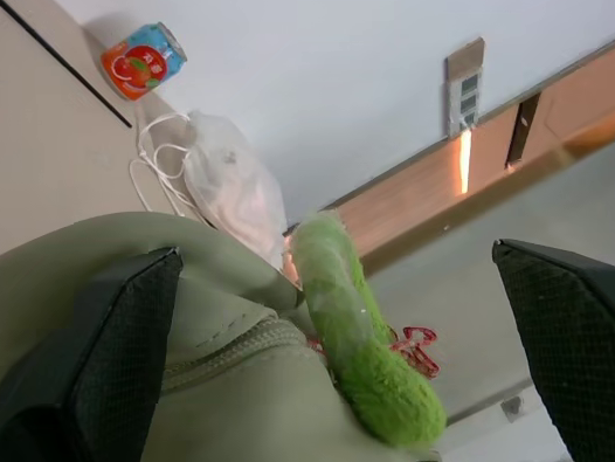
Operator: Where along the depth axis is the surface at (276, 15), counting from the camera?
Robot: approximately 0.662 m
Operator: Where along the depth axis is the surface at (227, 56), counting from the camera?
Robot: approximately 0.689 m
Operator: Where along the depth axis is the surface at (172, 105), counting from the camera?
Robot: approximately 0.725 m
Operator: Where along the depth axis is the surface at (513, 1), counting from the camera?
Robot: approximately 0.865 m
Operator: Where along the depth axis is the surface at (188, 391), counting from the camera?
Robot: approximately 0.110 m
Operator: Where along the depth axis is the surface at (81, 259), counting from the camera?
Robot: approximately 0.095 m
